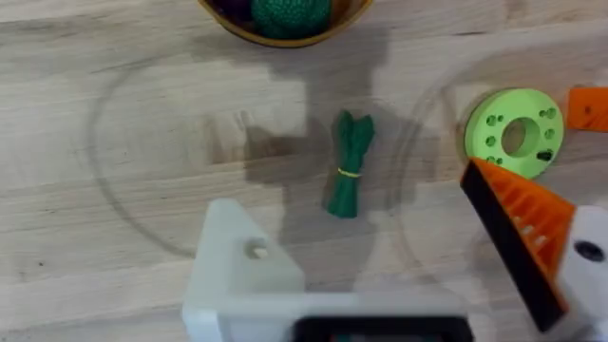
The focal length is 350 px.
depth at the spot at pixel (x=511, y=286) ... 14 inches
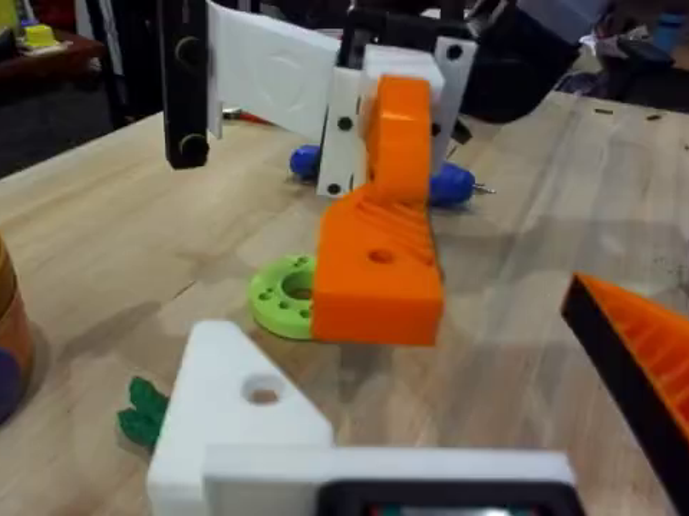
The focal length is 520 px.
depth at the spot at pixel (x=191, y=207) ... 22 inches
